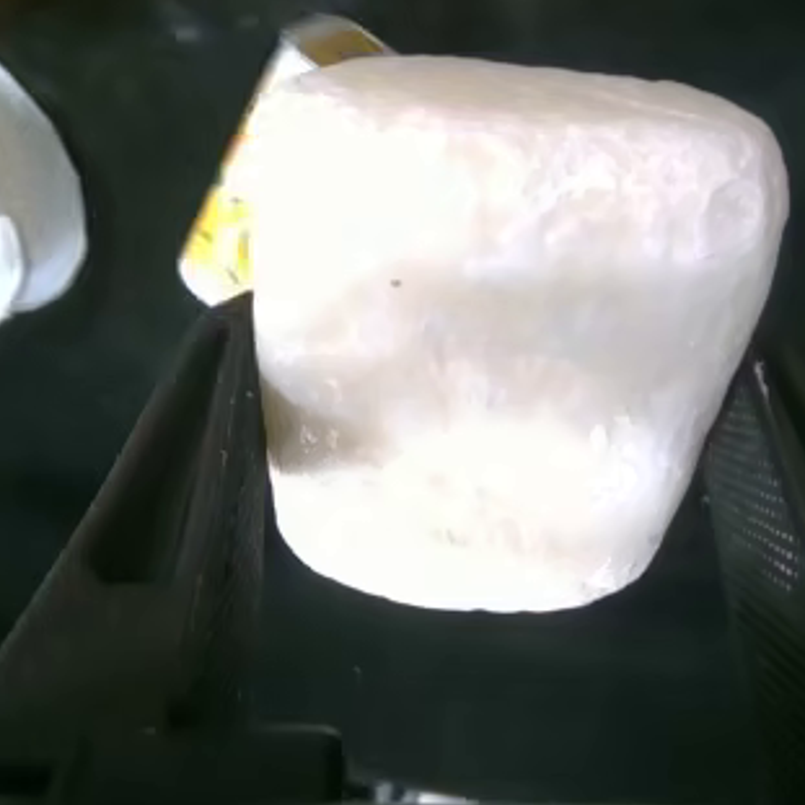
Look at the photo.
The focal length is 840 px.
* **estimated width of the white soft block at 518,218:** 62 millimetres.
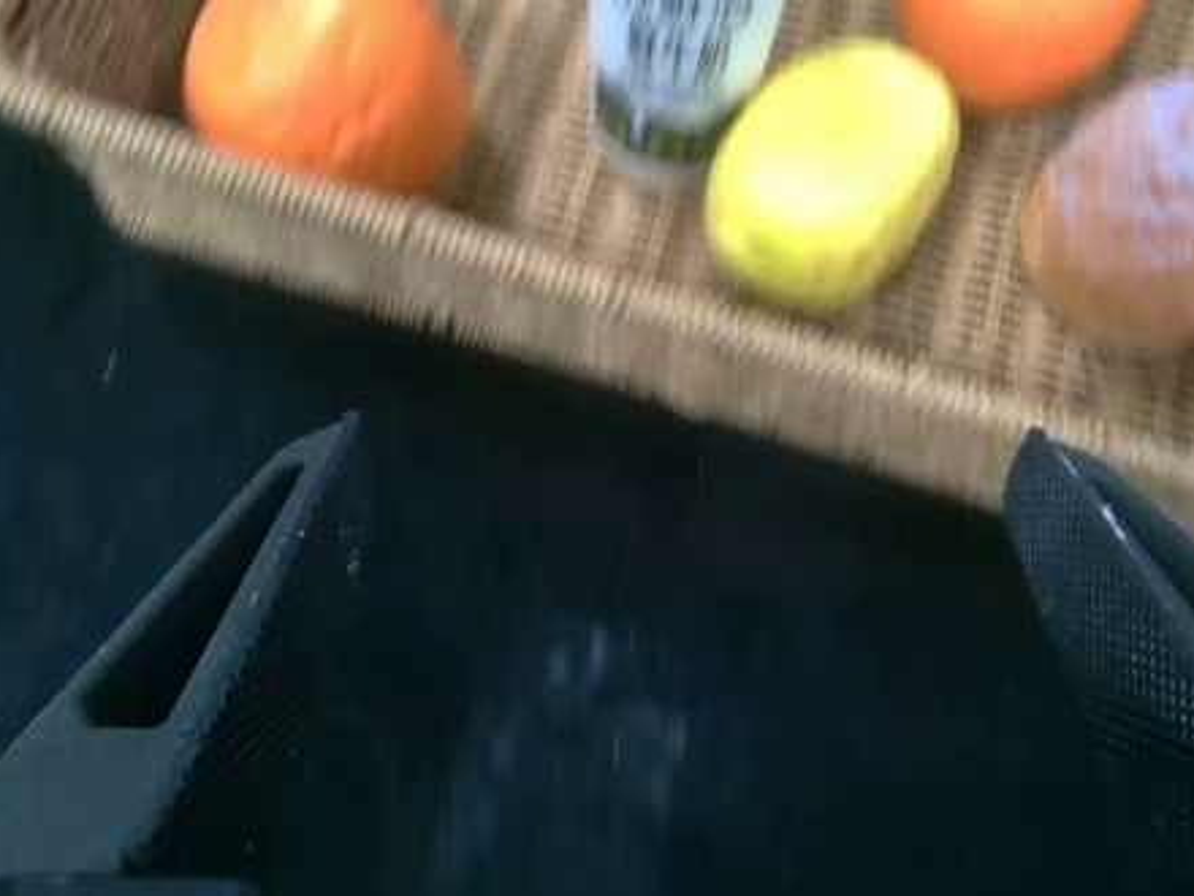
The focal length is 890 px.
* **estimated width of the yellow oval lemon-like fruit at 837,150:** 59 millimetres.
